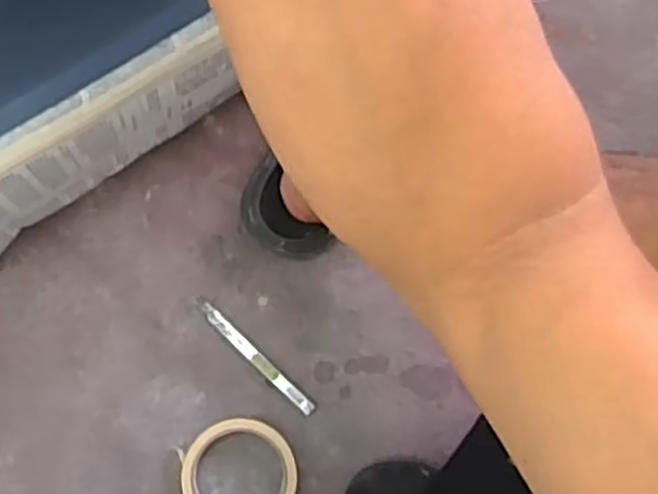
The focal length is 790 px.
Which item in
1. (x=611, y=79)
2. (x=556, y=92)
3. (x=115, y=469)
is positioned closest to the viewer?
(x=556, y=92)

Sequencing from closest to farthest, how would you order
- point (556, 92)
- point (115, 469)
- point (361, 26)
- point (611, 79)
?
point (361, 26) < point (556, 92) < point (115, 469) < point (611, 79)

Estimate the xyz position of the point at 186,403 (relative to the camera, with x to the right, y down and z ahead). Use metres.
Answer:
(-0.124, 0.136, 0.685)

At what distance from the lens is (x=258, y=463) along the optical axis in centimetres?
68.7

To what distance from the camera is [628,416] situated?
222mm

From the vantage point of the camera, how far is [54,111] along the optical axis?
514 mm

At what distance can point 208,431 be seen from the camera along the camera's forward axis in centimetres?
67.2

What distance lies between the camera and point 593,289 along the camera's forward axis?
247mm

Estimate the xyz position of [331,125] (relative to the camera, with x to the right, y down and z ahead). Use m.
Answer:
(0.001, -0.038, 0.245)

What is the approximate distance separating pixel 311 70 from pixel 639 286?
12.3 centimetres

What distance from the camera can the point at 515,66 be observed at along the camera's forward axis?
24.9cm

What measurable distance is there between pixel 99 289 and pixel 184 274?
7.5 centimetres

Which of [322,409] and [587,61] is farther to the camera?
[587,61]

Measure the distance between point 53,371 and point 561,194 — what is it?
1.767ft

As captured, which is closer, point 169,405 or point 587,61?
point 169,405

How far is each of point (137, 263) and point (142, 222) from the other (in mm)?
38

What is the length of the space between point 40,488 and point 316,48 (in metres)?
0.563

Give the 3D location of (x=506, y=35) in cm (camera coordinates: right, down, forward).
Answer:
(5.6, -6.6, 24.8)

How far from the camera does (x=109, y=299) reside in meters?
0.695

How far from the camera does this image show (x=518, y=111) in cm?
25.0

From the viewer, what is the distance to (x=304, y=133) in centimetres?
25.3

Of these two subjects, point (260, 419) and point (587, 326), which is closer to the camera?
point (587, 326)
